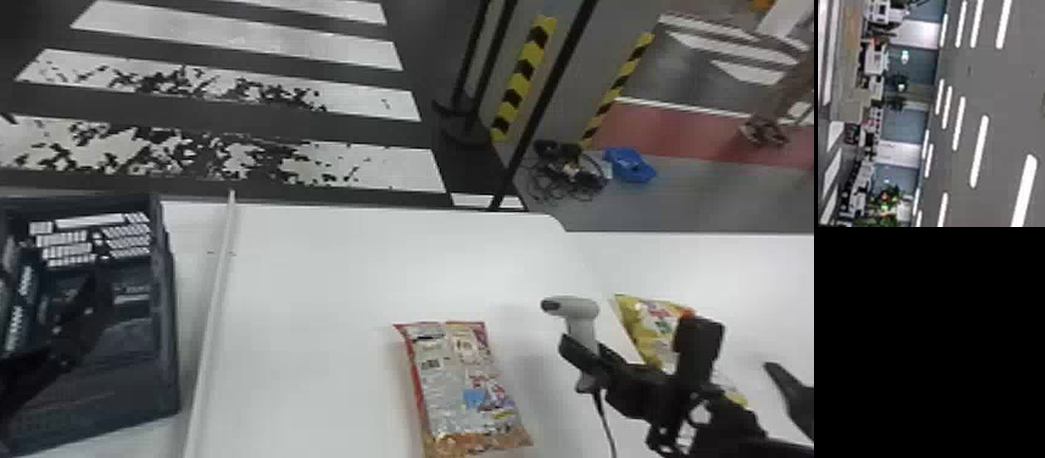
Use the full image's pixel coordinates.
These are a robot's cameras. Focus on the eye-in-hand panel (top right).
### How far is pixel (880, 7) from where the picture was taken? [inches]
358

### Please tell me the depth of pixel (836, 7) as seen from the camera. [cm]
580

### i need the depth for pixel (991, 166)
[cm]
593

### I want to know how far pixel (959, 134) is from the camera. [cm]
868

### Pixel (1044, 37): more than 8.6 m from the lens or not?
no

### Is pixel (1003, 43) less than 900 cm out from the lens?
yes

